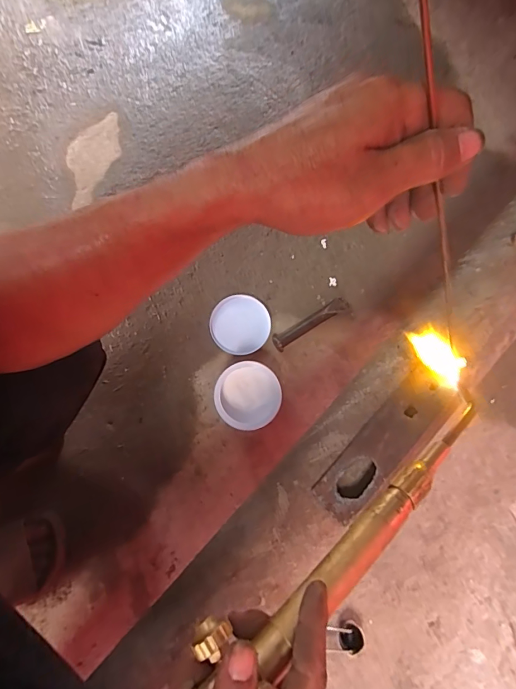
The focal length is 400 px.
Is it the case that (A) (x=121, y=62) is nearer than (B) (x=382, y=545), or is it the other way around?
(B) (x=382, y=545)

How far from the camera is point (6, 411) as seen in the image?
0.366m

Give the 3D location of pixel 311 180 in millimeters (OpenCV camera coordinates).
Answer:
(25, -78, 185)

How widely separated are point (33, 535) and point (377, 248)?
749 millimetres

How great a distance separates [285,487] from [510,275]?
36.2 centimetres

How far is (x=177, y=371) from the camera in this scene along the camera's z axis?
2.235ft

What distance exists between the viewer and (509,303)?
473mm

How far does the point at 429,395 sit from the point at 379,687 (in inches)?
19.25

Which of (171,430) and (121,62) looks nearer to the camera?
(171,430)

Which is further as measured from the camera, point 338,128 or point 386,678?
point 386,678

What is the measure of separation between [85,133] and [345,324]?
2.050 feet

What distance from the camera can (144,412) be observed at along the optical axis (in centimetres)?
66.7

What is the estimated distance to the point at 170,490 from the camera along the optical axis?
0.650 metres

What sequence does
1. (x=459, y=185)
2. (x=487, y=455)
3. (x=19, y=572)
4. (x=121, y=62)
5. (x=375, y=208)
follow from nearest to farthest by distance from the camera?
1. (x=375, y=208)
2. (x=459, y=185)
3. (x=19, y=572)
4. (x=487, y=455)
5. (x=121, y=62)

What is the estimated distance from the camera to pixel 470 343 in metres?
0.464

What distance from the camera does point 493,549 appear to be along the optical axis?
65.6 cm

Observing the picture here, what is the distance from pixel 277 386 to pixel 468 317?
27.8cm

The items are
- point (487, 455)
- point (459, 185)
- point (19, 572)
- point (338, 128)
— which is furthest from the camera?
point (487, 455)

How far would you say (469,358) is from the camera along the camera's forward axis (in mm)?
462

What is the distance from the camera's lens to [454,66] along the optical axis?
2.578 feet

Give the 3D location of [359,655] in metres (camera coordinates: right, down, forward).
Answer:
(0.148, 0.457, 0.618)

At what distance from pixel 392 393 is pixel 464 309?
0.441 feet

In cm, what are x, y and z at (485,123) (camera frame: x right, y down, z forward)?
(44.2, -43.2, 76.9)
